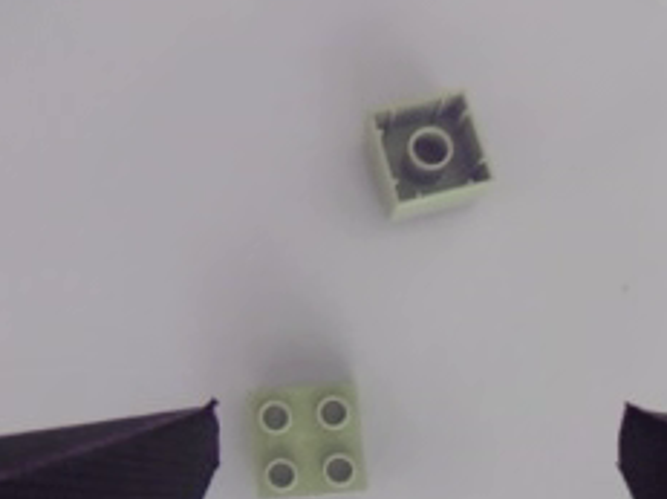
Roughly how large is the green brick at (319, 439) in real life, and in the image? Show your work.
True size ≈ 2.9 cm
Opposite edges: (254, 445), (358, 436)
Apparent size = √((358 - 254)² + (445 - 436)²) = 104 px
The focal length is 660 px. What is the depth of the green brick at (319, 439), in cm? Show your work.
Distance from the camera = focal length · true size / apparent size = 660 · 2.9 / 104 = 18.4 cm
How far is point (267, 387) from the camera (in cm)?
19.4
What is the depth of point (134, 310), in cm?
19.2
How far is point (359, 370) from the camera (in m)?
0.200
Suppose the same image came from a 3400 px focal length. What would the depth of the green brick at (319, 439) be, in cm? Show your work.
Distance from the camera = focal length · true size / apparent size = 3400 · 2.9 / 104 = 94.8 cm
